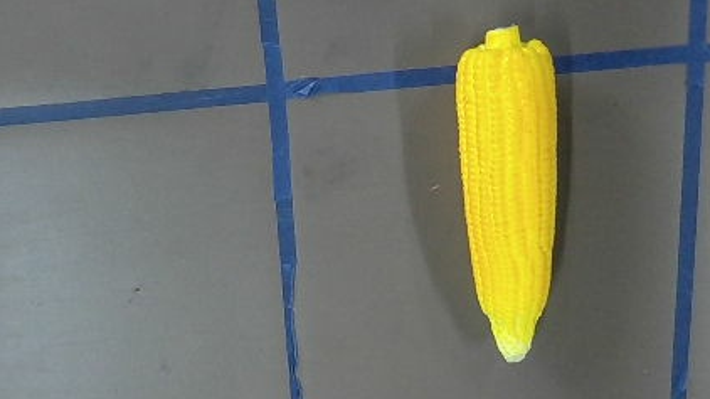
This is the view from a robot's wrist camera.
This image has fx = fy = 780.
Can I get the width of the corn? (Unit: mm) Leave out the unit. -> 47
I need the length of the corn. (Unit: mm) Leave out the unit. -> 187
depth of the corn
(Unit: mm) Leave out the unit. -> 398
